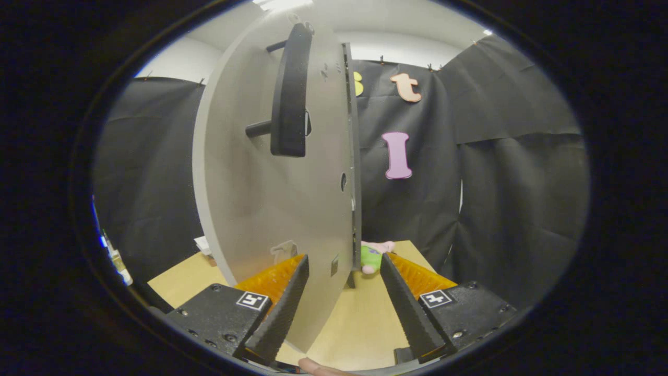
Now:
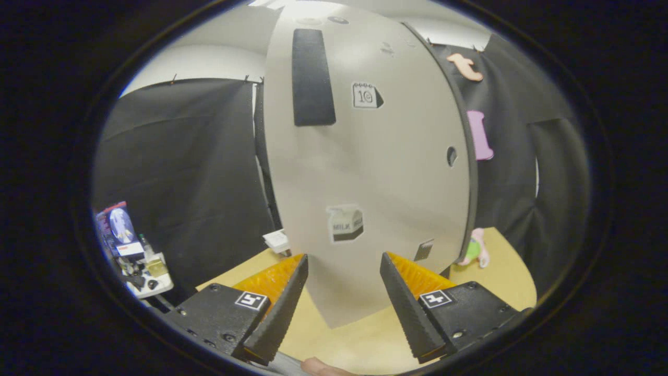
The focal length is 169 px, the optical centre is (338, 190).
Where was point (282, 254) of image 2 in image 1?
[209, 256]
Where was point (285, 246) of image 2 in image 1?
[208, 249]
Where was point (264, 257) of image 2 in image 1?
[196, 259]
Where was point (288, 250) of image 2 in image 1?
[211, 253]
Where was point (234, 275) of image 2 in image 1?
[172, 273]
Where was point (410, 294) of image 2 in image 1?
on the gripper
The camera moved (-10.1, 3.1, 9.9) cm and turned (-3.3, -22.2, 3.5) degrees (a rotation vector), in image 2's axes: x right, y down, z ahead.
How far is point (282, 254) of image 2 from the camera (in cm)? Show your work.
Same point in image 1: (209, 256)
Lens distortion: too large to triangulate
Depth ~ 65.8 cm
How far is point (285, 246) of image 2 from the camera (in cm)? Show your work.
Same point in image 1: (208, 249)
Lens distortion: too large to triangulate
Depth ~ 63.7 cm
